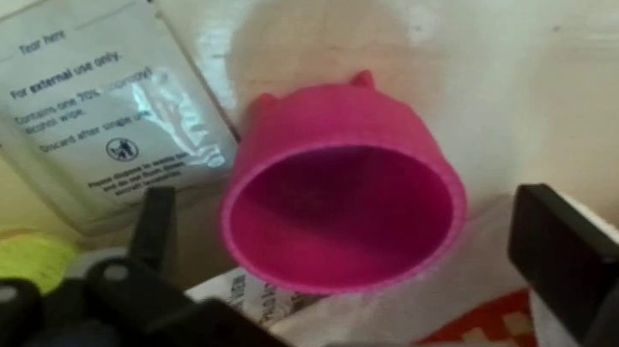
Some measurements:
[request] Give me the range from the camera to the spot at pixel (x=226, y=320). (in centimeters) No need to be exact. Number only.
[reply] 9
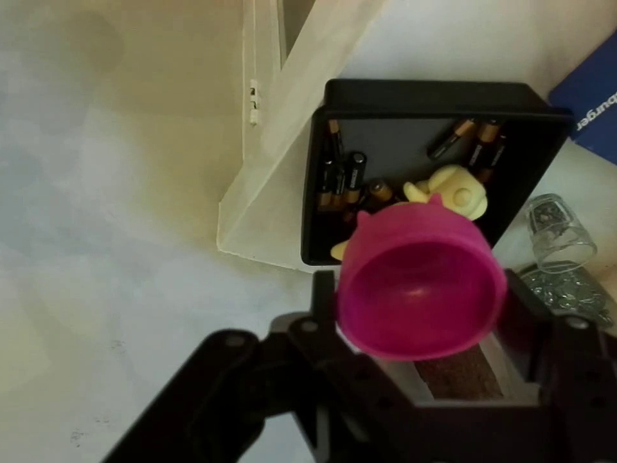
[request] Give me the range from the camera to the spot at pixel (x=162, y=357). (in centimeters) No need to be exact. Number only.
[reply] 38
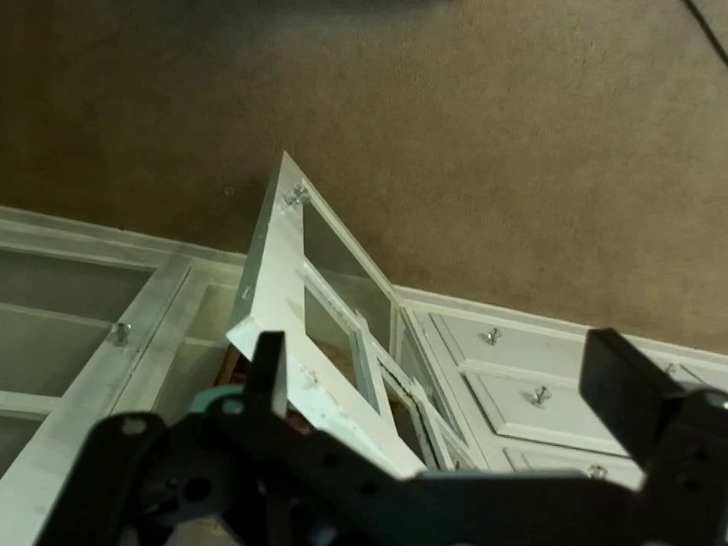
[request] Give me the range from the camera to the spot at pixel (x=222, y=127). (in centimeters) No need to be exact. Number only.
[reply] 116
